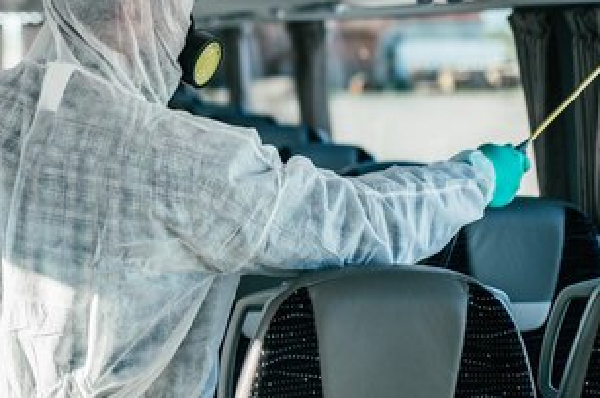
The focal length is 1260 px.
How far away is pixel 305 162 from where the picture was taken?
7.34ft

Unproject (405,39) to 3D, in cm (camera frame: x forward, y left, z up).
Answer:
(1553, -129, 195)

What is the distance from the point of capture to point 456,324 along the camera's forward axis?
239 centimetres

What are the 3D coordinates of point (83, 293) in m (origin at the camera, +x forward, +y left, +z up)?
(2.21, 0.38, -0.17)

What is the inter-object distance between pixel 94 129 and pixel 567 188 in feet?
14.1

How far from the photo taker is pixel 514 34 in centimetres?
638

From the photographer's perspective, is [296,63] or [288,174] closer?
[288,174]

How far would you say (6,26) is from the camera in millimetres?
21104

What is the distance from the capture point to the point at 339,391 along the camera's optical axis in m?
2.36

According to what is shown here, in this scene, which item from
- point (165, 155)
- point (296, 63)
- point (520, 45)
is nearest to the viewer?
point (165, 155)

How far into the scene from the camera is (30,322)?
2.23 meters

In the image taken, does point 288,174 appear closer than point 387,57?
Yes

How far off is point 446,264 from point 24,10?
14.0 m

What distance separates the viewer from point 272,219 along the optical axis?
218 centimetres

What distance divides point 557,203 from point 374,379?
6.83ft

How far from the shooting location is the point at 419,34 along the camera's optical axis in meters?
14.0

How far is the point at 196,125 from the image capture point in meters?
2.18

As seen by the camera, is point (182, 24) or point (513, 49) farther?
point (513, 49)

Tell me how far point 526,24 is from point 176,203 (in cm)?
445

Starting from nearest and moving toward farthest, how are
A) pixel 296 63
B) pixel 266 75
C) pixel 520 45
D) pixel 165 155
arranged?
pixel 165 155, pixel 520 45, pixel 296 63, pixel 266 75

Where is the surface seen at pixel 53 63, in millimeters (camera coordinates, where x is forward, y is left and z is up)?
(2258, 446, 246)

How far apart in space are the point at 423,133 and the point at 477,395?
1917 cm

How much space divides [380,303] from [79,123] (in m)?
0.65
